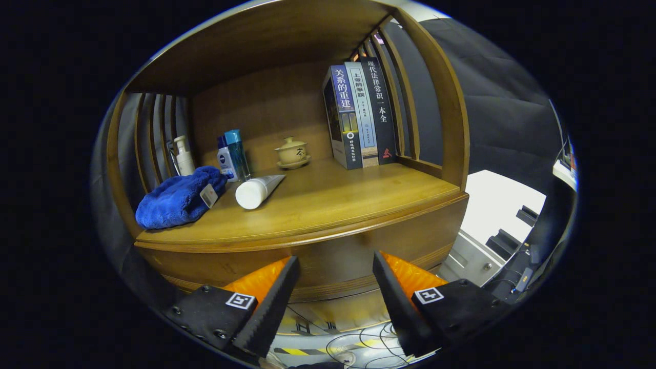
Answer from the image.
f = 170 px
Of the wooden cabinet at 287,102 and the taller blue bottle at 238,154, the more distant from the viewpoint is the wooden cabinet.
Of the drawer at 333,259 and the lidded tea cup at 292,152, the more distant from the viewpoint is the lidded tea cup.
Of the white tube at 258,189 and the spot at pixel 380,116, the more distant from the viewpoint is the spot at pixel 380,116.
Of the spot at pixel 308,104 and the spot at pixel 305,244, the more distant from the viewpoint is the spot at pixel 308,104.
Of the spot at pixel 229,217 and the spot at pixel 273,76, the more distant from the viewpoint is the spot at pixel 273,76.
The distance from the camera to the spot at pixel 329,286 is seventeen centimetres.
